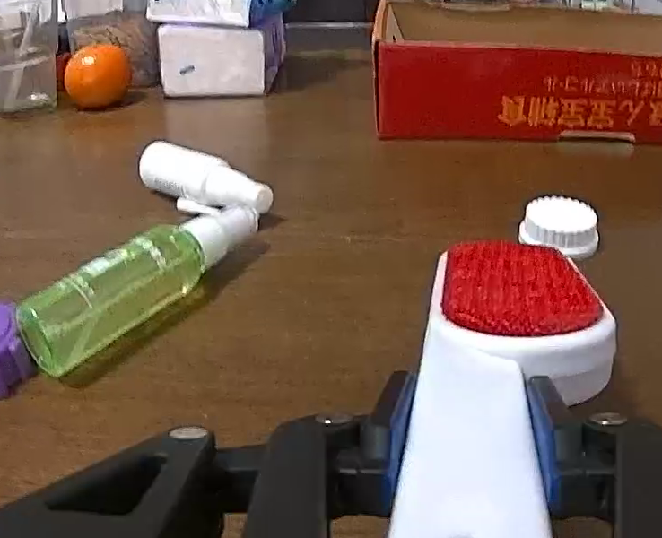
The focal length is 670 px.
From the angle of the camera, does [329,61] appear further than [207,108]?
Yes

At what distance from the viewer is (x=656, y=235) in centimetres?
34.0

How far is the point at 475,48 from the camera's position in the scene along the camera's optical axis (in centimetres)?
43.4

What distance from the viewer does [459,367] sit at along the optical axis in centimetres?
15.0

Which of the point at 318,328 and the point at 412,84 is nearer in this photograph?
the point at 318,328

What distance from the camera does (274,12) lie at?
589mm

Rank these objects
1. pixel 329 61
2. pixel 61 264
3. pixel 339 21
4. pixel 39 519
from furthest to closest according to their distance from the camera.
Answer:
pixel 339 21, pixel 329 61, pixel 61 264, pixel 39 519

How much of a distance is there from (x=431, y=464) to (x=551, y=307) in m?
0.089

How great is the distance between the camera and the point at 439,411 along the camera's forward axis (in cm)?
12.7

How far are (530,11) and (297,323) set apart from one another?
48.9 centimetres

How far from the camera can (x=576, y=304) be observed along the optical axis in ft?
0.588

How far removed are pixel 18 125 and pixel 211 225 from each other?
36.0 centimetres

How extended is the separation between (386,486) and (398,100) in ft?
1.281

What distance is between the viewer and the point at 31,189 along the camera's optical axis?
43.3 centimetres

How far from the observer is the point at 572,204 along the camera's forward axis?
33.8 centimetres

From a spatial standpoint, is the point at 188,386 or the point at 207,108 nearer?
the point at 188,386

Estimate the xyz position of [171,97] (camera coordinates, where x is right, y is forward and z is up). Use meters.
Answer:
(-0.152, 0.601, 0.155)

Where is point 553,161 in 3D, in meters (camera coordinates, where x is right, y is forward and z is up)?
(0.151, 0.435, 0.073)

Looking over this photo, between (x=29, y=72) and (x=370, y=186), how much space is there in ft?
1.273

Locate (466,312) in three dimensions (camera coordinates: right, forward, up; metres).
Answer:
(0.036, 0.176, -0.012)

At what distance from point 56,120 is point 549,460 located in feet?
1.860

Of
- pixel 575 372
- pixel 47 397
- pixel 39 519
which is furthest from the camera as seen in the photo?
pixel 47 397

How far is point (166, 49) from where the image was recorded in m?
0.575
